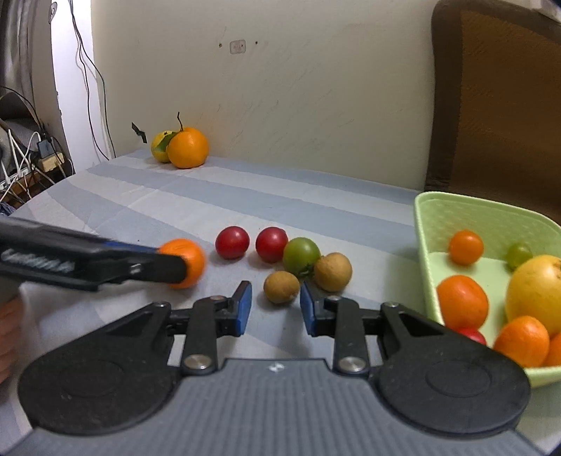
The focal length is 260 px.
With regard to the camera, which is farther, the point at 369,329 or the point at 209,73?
the point at 209,73

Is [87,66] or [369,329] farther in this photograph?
[87,66]

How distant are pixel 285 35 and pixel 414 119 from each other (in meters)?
0.24

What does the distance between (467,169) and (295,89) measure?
0.946ft

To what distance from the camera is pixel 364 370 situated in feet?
0.17

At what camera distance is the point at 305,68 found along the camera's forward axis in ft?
1.14

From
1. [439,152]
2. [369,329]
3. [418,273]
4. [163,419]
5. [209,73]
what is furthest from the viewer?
[209,73]

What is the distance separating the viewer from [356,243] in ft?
0.77

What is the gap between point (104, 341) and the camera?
5.7 centimetres

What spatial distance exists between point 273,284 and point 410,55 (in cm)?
34.1

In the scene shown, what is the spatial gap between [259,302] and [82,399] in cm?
14.9

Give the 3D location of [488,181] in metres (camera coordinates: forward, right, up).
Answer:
(0.276, 0.301, 0.063)

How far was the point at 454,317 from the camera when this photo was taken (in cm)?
11.4

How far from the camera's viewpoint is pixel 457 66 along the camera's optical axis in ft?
0.74

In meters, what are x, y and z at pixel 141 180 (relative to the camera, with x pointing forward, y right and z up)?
(0.420, -0.239, 0.082)

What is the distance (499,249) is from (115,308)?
1.136ft

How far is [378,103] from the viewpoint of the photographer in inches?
12.84

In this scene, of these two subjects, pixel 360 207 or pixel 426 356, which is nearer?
pixel 426 356

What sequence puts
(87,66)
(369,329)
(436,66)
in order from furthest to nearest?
(87,66) → (436,66) → (369,329)

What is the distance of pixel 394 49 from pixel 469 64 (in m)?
0.11

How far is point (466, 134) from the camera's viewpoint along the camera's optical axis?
0.27 m

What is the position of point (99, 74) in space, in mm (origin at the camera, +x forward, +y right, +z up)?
(574, -549, 472)

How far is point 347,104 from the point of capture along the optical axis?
0.35 metres
